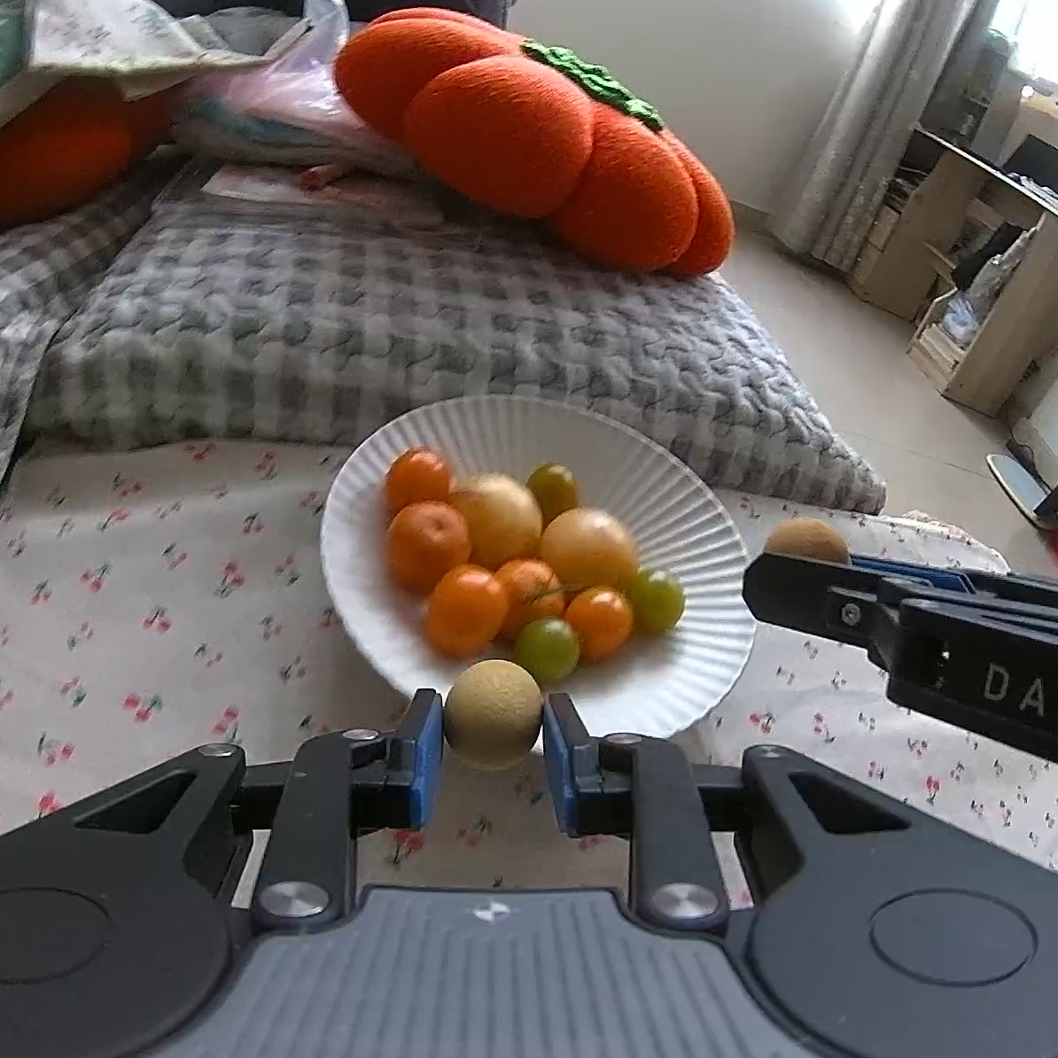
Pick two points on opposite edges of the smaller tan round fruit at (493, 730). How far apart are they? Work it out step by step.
True size ≈ 2.5 cm
Endpoints: (493, 660), (493, 770)
Apparent size = 770 - 660 = 110 px
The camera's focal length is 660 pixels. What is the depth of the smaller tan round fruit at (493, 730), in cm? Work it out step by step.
Distance = focal length * true size / apparent size = 660 * 2.5 / 110 = 15.0 cm
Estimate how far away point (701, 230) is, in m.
0.463
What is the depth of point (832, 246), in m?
1.912
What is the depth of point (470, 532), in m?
0.302
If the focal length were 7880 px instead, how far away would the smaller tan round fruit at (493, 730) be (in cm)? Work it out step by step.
Distance = focal length * true size / apparent size = 7880 * 2.5 / 110 = 179.1 cm
